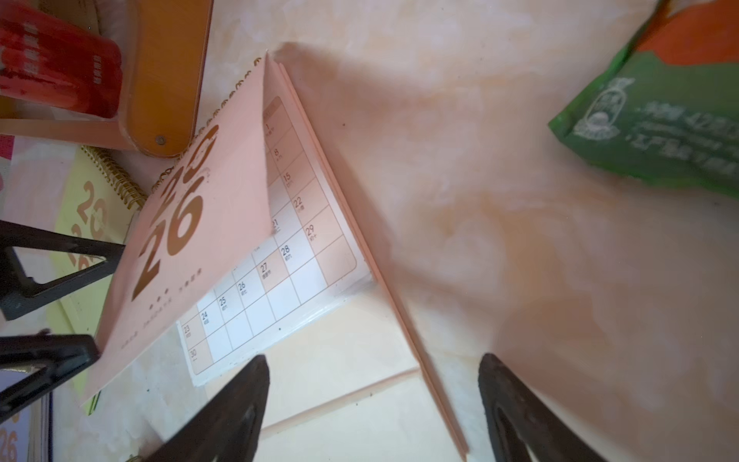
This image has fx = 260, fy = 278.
- TCP lateral offset to the red can: 9.5 inches to the left
